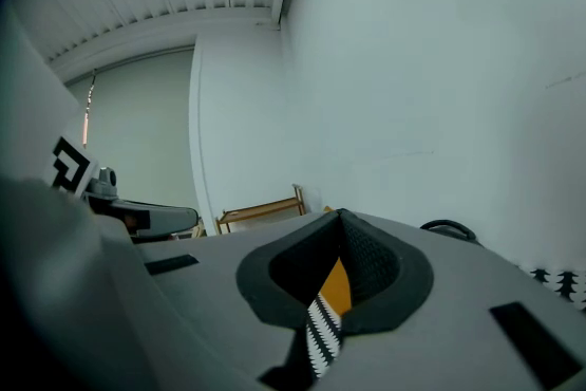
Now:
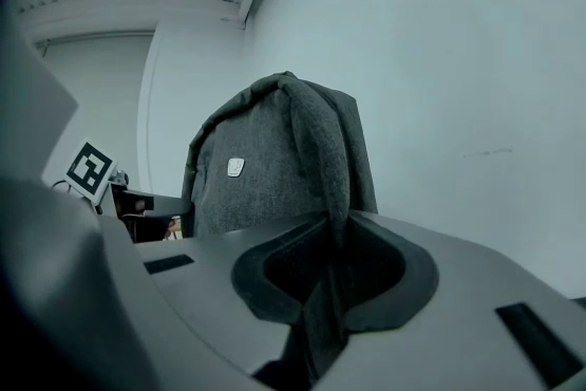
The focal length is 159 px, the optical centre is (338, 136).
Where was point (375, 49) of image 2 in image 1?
[421, 2]
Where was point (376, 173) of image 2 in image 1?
[445, 134]
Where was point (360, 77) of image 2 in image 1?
[411, 34]
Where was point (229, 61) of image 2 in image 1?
[270, 62]
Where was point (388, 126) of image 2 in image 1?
[452, 76]
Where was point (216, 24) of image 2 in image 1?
[252, 31]
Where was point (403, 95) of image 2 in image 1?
[463, 39]
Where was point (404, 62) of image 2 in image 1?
[456, 6]
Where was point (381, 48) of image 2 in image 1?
out of view
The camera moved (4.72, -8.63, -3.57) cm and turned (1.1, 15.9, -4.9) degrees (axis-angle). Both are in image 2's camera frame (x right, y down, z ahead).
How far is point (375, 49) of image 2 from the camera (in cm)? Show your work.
Match in image 1: (421, 2)
Lens distortion: too large to triangulate
Depth by eye ≈ 42.4 cm
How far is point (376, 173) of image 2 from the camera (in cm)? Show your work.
Match in image 1: (445, 134)
Lens distortion: too large to triangulate
Depth by eye ≈ 43.9 cm
